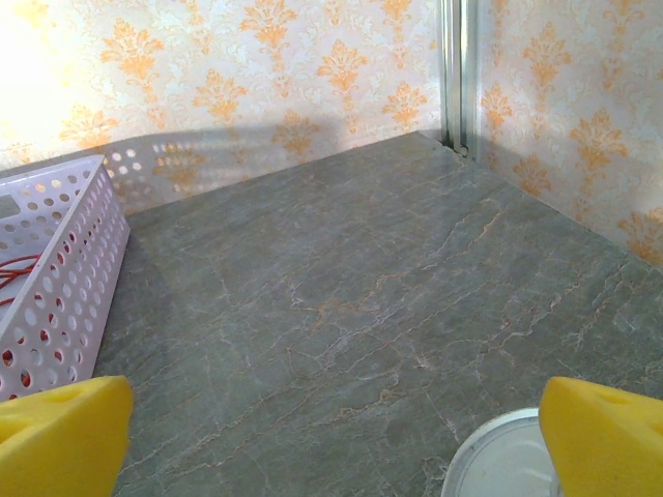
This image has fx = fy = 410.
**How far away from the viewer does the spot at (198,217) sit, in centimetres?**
~42.5 centimetres.

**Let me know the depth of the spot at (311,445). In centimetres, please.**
~19.8 centimetres.

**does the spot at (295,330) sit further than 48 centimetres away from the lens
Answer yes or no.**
No.

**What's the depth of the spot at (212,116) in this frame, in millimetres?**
~454 millimetres.

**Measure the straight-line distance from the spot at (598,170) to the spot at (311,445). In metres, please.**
~0.332 metres.

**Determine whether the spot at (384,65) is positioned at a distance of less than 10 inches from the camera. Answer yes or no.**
No.

